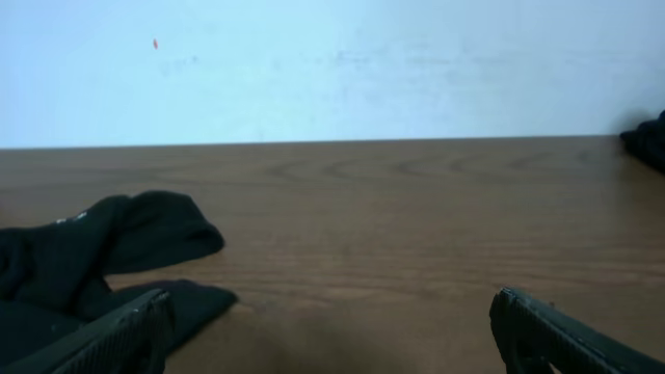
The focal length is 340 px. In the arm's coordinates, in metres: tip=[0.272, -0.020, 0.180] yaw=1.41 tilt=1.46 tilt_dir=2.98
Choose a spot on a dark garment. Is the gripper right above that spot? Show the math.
Dark garment: pixel (141, 233)
Spot straight below the gripper: below the picture
Offset right in the picture: about -0.204 m
Offset up in the picture: about 0.216 m
Picture right, in the arm's axes = (cos(yaw), sin(yaw)) = (cos(1.41), sin(1.41)) = (0.160, 0.987)
Picture up, in the arm's axes = (-sin(yaw), cos(yaw)) = (-0.987, 0.160)
Move = offset right * picture right + offset up * picture up = -0.204 * (0.160, 0.987) + 0.216 * (-0.987, 0.160) = (-0.246, -0.167) m
Goal = tip + move = (0.272, -0.020) + (-0.246, -0.167) = (0.026, -0.187) m
Length of the move = sqrt((-0.246)^2 + (-0.167)^2) = 0.297 m
Lined up (within 0.02 m)? 0.297 >= 0.02, so no
